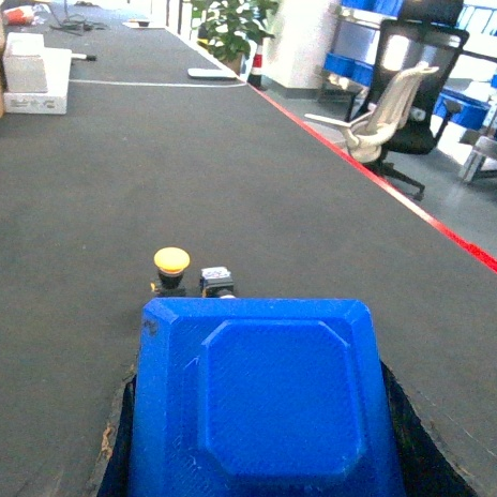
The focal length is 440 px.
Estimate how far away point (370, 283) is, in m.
0.62
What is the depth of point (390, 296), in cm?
60.4
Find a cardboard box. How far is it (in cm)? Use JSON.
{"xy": [50, 102], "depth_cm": 103.8}
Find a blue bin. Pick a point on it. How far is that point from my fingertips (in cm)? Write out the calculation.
Where the fingertips would meet: at (245, 364), depth ≈ 10.0 cm
Blue bin: at (262, 417), depth ≈ 7.3 cm
Forward = object depth − fingertip depth = 7.3 − 10.0 = -2.7 cm
Right of the fingertips ≈ 0.1 cm
Down from the fingertips ≈ 0.3 cm
Distance = √(forward² + right² + down²) = √((-2.7)² + 0.1² + 0.3²) = 2.7 cm
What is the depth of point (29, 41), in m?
1.12
